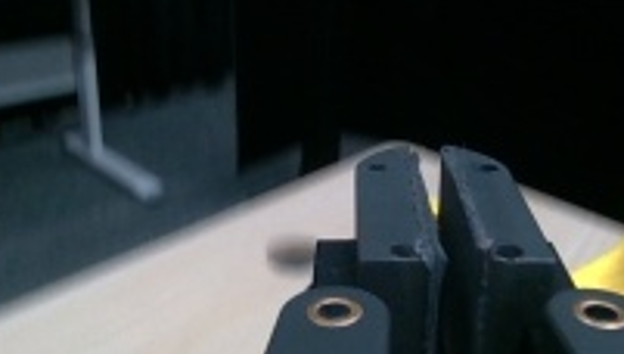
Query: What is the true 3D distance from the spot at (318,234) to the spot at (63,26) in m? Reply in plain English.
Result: That's roughly 2.03 m.
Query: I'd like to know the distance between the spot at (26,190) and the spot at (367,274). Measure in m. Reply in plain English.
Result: I get 2.16 m.
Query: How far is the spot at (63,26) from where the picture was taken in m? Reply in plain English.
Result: It's about 2.34 m away.
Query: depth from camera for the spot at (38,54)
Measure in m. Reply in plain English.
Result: Its depth is about 2.08 m.
